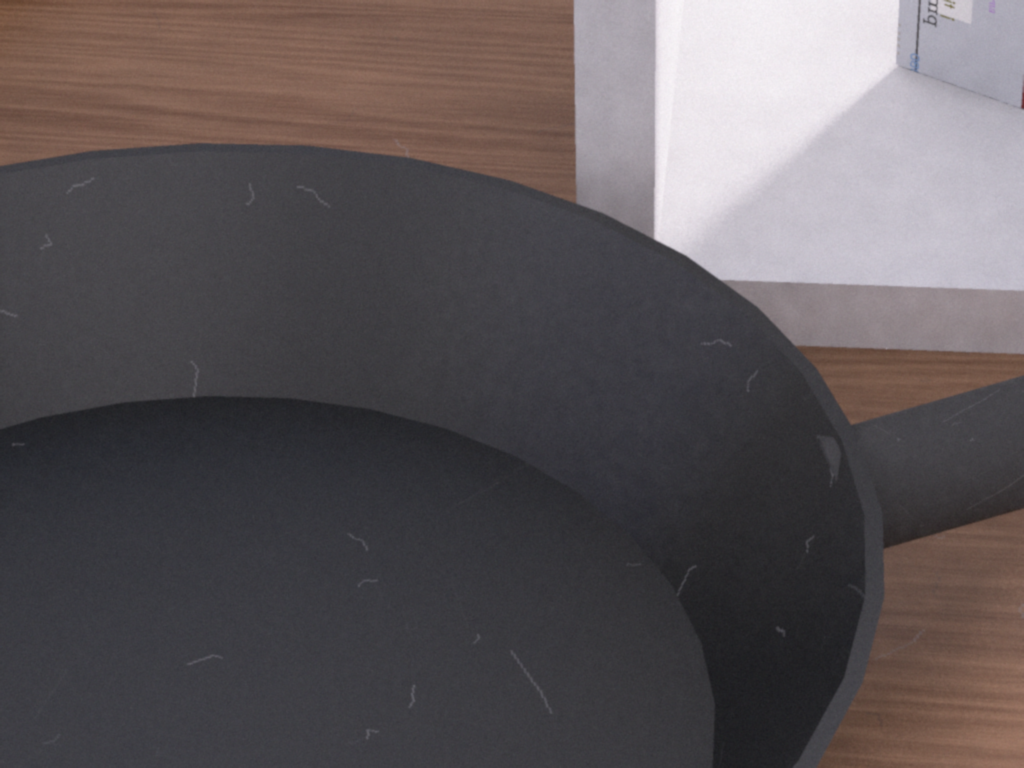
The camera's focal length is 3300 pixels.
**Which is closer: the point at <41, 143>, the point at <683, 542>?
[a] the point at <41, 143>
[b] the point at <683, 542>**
b

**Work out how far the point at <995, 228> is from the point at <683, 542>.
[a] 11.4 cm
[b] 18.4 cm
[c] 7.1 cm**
a

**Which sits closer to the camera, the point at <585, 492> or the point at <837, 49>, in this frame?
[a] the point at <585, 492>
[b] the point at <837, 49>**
a

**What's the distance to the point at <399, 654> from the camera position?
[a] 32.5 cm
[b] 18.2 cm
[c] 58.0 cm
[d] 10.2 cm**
c

